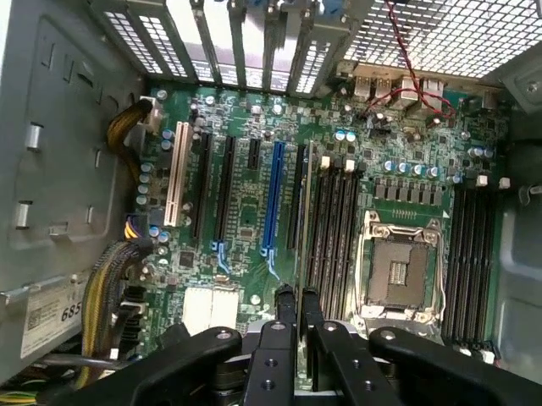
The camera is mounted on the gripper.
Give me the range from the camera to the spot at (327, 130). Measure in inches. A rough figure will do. 11
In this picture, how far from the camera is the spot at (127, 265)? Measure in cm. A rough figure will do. 21
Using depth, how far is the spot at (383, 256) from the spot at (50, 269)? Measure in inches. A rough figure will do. 10
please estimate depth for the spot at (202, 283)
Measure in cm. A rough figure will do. 28
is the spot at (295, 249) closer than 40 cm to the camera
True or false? True.
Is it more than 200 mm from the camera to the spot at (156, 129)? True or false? True.
